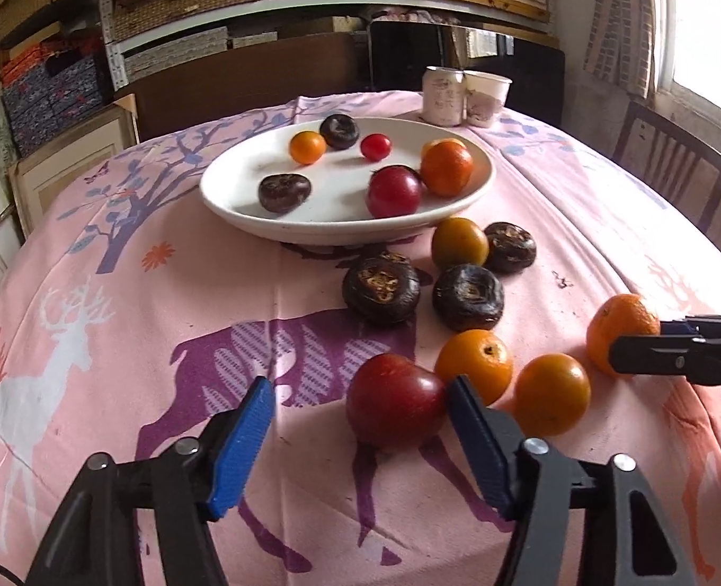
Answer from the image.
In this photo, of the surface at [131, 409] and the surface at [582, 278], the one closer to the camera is the surface at [131, 409].
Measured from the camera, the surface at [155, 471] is 6 centimeters away.
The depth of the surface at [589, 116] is 111 centimeters.
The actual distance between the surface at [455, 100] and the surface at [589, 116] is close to 132 centimeters.
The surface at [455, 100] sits 40 centimeters from the camera.
